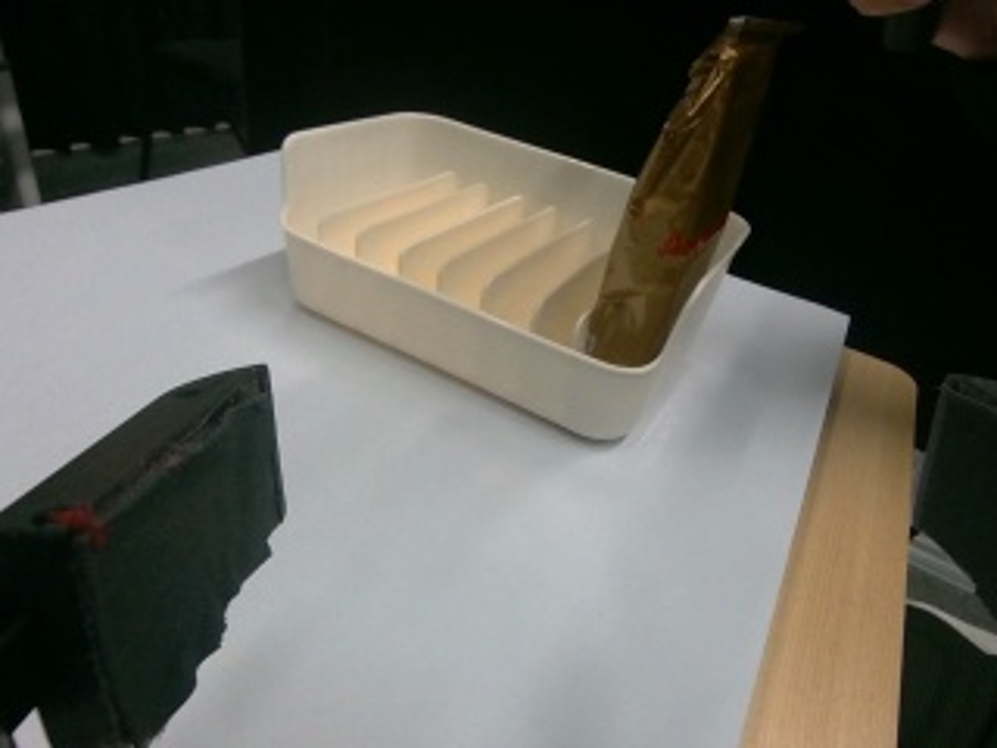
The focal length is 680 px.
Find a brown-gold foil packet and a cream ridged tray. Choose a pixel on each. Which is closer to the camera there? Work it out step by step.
Brown-gold foil packet: at (677, 201), depth: about 28.3 cm
Cream ridged tray: at (406, 172), depth: about 44.6 cm
Depths: 28.3 < 44.6
Closer to the camera: brown-gold foil packet
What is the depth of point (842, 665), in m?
0.273
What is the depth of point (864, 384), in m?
0.478
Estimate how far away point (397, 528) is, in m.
0.269
